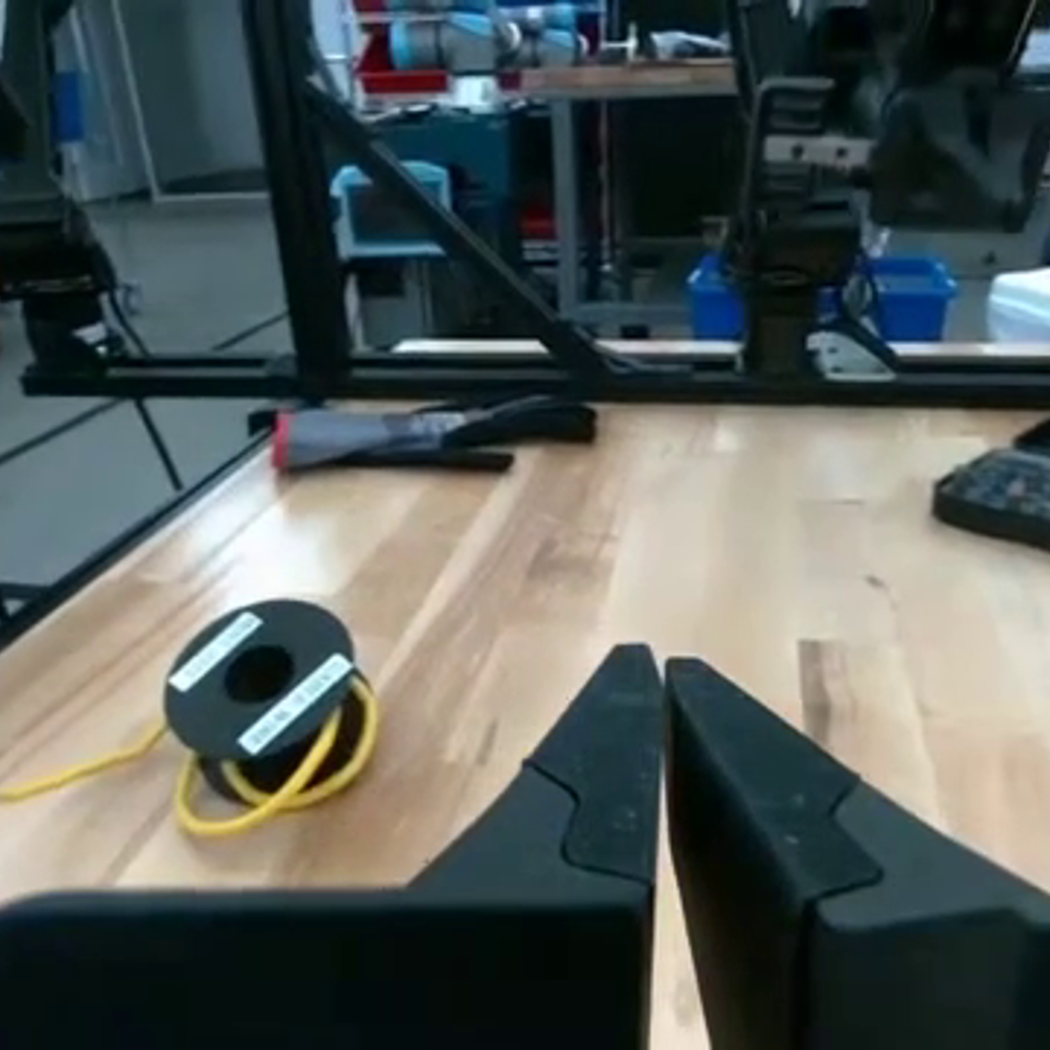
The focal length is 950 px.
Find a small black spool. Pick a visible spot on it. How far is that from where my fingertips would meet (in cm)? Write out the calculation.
Where the fingertips would meet: at (665, 692), depth ~ 10.9 cm
Small black spool: at (261, 683), depth ~ 33.7 cm
Forward = object depth - fingertip depth = 33.7 - 10.9 = 22.8 cm
Right of the fingertips ~ -12.2 cm
Down from the fingertips ~ 3.6 cm
Total distance = sqrt(forward**2 + right**2 + down**2) = sqrt(22.8**2 + (-12.2)**2 + 3.6**2) = 26.1 cm
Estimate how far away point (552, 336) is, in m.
0.717
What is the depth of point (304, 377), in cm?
76.1
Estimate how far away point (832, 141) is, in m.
0.430
